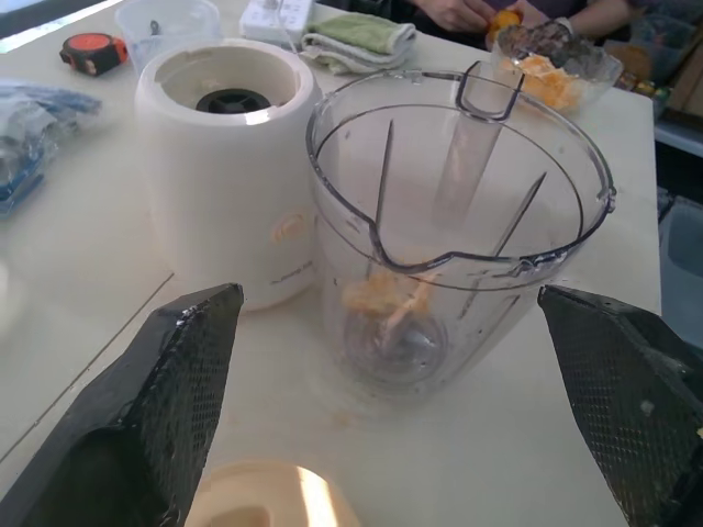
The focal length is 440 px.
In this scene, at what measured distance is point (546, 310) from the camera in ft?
0.319

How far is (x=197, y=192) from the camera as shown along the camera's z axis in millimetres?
254

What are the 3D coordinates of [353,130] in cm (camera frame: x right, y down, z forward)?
(0.2, -7.0, 22.9)

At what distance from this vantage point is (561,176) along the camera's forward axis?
207 millimetres

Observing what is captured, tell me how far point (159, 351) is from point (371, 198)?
0.732 ft

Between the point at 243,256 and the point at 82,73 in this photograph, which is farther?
the point at 82,73

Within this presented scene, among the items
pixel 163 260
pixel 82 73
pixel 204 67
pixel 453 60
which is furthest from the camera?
pixel 453 60

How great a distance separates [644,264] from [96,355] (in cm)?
46.8

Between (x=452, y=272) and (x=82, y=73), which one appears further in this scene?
(x=82, y=73)

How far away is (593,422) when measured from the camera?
3.16 inches

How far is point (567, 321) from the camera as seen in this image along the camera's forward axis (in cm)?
8.8

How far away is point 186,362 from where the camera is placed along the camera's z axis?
0.224ft

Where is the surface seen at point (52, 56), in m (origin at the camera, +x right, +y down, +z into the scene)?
(-0.362, -0.254, 0.528)

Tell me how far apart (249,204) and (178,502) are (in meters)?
0.208

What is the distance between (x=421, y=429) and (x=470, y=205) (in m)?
0.145

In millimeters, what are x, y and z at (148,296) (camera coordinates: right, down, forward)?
(-151, 25, 329)

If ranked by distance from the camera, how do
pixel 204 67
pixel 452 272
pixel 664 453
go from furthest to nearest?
pixel 204 67 > pixel 452 272 > pixel 664 453

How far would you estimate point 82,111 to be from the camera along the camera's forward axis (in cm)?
43.8

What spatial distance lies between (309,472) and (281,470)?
1.5 centimetres

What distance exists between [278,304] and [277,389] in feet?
0.222

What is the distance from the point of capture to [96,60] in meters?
0.503

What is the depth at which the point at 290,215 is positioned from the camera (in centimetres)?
27.4
